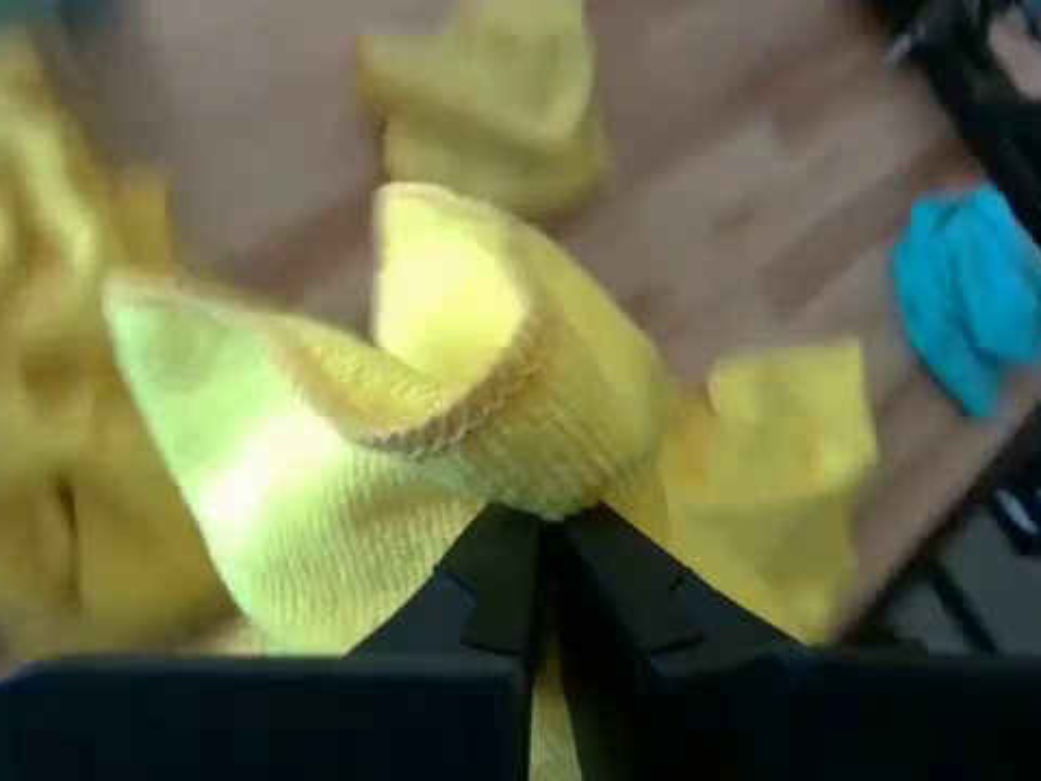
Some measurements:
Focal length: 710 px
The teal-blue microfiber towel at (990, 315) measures 12 cm across.
